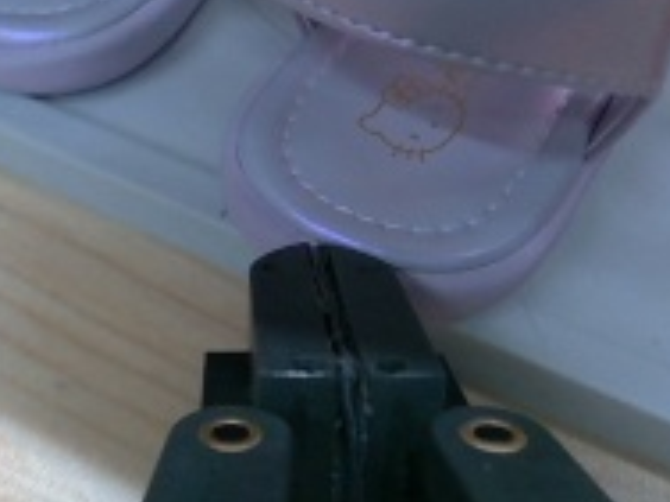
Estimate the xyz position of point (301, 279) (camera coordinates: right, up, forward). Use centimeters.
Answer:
(-0.4, -0.3, 9.3)

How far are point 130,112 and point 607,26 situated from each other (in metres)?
0.080

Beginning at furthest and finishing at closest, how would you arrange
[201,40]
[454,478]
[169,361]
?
[201,40] → [169,361] → [454,478]

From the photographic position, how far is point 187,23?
152 mm

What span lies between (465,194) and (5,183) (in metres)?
0.084

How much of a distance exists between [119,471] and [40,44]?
0.072 meters

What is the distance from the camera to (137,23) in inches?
5.25

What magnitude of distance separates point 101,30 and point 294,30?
0.041 m

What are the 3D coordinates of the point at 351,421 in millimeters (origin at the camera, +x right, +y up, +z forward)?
(1, -17, 78)

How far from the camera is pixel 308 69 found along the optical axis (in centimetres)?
11.6

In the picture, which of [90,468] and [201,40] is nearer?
[90,468]

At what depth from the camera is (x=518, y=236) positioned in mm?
119

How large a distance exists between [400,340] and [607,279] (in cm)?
6.1

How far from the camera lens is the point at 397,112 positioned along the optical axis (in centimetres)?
11.1

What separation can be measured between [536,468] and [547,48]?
0.057 m

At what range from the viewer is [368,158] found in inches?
4.17

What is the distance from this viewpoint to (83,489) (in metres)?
0.111

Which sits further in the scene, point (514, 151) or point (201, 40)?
point (201, 40)

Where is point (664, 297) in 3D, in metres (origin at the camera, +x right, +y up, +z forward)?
(0.052, -0.007, 0.129)

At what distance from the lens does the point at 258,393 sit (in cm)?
7.7

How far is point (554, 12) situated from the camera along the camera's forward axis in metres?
0.099

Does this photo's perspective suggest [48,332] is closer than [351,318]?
No

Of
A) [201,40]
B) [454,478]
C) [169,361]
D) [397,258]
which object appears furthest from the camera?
[201,40]
